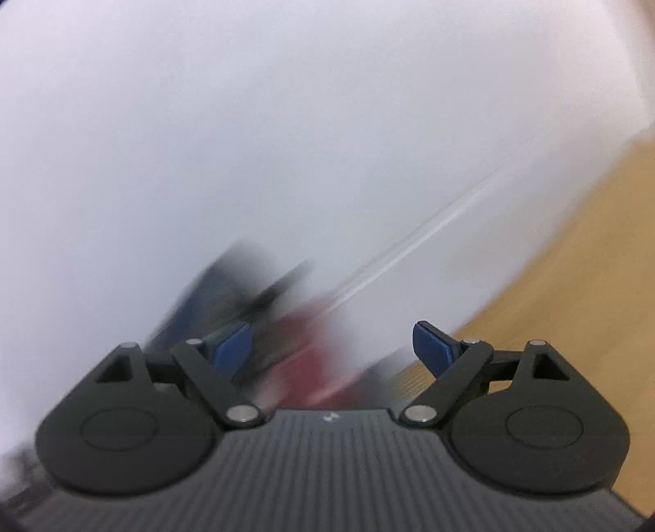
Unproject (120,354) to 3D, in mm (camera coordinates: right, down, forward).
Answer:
(-66, 22, 75)

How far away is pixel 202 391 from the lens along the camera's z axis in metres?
0.069

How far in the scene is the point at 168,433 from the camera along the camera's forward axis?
0.052 metres

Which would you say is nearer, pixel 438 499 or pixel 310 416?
pixel 438 499

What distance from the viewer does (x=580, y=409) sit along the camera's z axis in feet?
0.171

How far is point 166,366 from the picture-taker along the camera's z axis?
79mm

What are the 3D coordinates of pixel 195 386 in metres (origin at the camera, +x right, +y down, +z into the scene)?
(-0.036, 0.027, 0.071)

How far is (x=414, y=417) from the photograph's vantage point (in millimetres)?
61

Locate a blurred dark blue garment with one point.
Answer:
(213, 298)

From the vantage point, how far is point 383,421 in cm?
6.1

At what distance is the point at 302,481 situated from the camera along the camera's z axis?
0.046 metres

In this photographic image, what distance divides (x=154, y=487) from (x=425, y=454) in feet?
0.170

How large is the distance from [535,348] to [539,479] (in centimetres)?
5.1

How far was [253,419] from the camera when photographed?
2.36 inches

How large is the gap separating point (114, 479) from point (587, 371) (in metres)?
0.366

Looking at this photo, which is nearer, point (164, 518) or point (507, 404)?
point (164, 518)

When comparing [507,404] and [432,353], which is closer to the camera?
[507,404]

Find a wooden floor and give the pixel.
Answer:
(573, 286)
